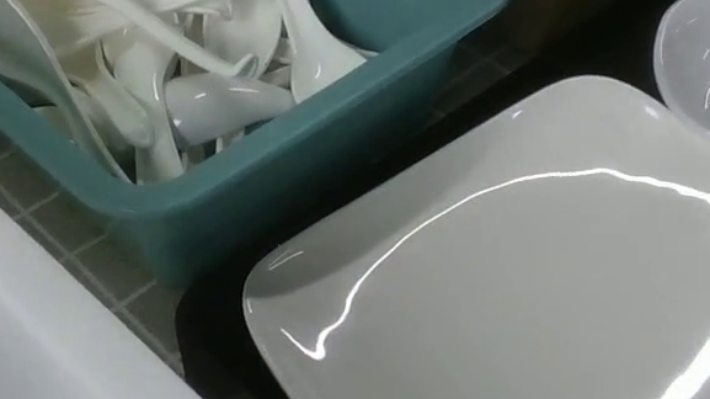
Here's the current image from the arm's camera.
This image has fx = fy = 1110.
### is the camera less than 70 cm away from the plate located at 619,320
Yes.

### Let me know the depth of point 368,149. Answer in centimeters. Leave out the unit.
51.3

### At what distance from the camera does point 660,368 appear? Answer in centimeters. Leave out the unit.
45.5

### Straight-line distance, the plate located at 619,320 to point 709,170? Answer in centimeters. Leave out the unit.
9.7

